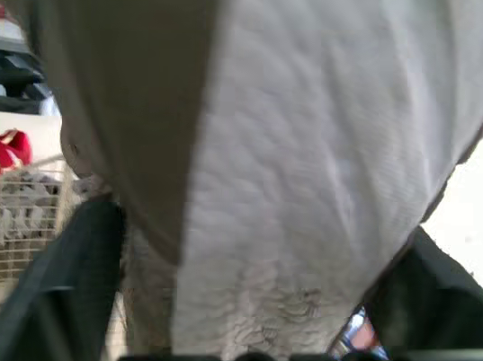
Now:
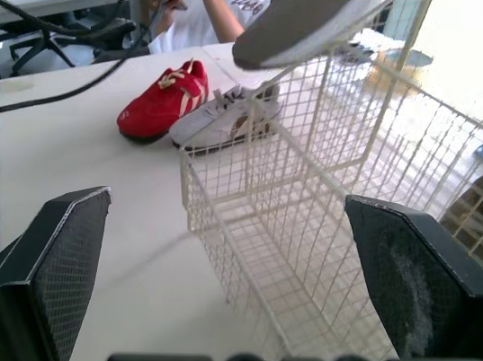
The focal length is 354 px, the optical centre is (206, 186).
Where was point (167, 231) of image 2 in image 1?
out of view
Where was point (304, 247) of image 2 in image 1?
out of view
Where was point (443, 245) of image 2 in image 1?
on the gripper
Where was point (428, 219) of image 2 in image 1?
on the gripper
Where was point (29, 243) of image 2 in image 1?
on the gripper
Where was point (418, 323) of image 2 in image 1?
on the gripper
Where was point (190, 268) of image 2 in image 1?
out of view
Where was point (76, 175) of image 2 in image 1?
out of view
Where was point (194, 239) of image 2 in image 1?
out of view
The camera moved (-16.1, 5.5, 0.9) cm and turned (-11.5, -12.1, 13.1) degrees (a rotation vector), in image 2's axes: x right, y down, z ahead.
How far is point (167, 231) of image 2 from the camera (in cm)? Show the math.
In image 1: out of view, so can't triangulate
Depth ≈ 36.8 cm
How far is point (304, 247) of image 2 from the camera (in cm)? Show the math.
In image 1: out of view, so can't triangulate
Depth ≈ 35.3 cm
